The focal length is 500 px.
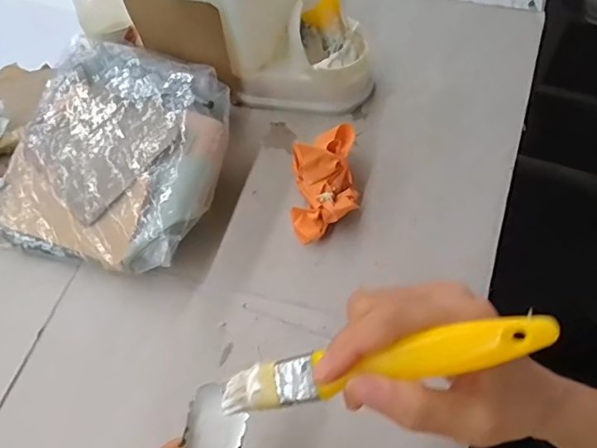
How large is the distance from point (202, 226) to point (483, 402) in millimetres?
318

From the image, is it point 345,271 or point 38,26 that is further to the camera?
point 38,26

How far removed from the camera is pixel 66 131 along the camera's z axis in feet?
1.62

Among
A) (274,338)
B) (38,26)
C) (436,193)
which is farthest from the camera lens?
(38,26)

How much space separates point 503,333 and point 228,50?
392mm

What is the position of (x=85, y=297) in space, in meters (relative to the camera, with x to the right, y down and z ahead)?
(-0.186, 0.065, 0.441)

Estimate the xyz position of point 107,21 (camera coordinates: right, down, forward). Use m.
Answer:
(-0.208, -0.220, 0.548)

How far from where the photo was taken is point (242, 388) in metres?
0.27

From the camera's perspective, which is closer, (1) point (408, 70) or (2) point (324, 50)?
(2) point (324, 50)

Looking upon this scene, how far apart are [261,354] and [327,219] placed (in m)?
0.13

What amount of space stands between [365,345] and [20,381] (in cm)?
33.0

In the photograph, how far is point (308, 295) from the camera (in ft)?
1.41

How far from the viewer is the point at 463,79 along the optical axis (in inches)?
21.68

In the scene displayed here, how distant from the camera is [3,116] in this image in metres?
0.54

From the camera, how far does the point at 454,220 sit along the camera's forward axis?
468mm

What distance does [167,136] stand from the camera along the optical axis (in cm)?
46.3

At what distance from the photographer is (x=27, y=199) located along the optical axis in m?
0.48

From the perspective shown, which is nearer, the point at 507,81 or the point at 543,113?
the point at 507,81

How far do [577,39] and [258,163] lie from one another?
1212 mm

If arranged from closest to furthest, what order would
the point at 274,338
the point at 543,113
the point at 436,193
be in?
the point at 274,338
the point at 436,193
the point at 543,113

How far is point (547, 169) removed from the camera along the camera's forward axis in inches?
45.47

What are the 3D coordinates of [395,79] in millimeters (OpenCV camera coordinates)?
(112, -167, 581)

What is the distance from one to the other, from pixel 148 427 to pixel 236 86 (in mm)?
341
